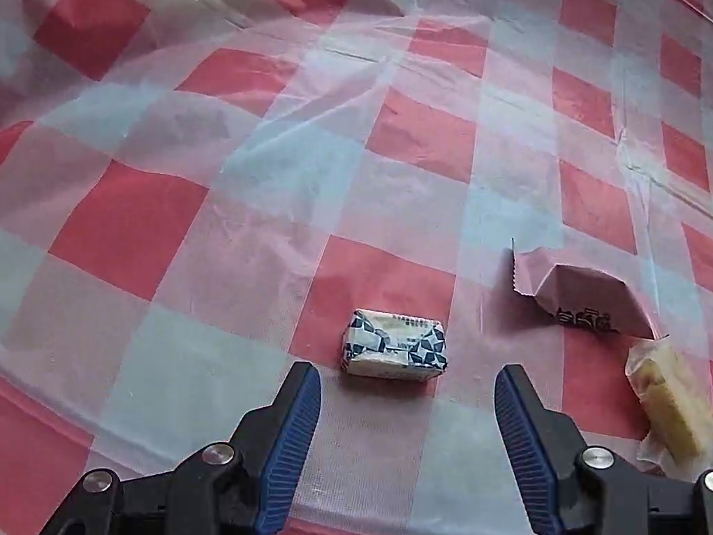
**Question:** If you faced the camera, which of your ears, right or left, would be farther from the pink wrapper?
**Answer:** Right.

**Question:** With only rightward moves allowed in the camera's view, which of the blue-patterned packet at pixel (396, 354) or the pink wrapper should be moved to close the gap between them?
**Answer:** The blue-patterned packet.

